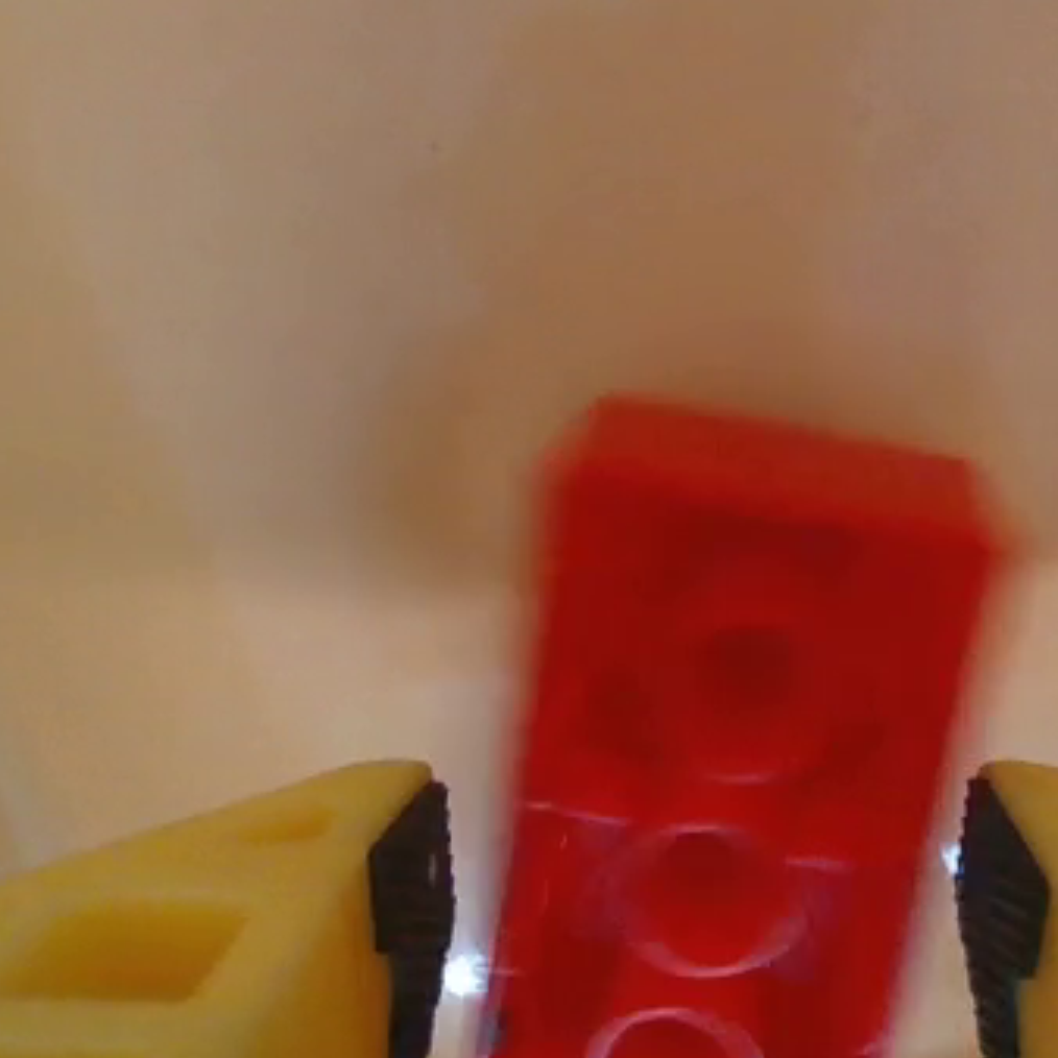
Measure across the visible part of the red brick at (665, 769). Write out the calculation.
True size ~ 3.0 cm
Opposite edges: (517, 753), (937, 800)
Size in pixels = sqrt((937 - 517)**2 + (800 - 753)**2) = 423 px
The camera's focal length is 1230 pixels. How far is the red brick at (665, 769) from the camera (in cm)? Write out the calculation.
Depth = focal length * true size / size in pixels = 1230 * 3.0 / 423 = 8.7 cm
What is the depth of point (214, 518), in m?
0.108
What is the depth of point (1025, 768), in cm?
8.7
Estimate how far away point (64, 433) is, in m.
0.106
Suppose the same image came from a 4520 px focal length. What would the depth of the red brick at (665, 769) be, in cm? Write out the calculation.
Depth = focal length * true size / size in pixels = 4520 * 3.0 / 423 = 32.1 cm
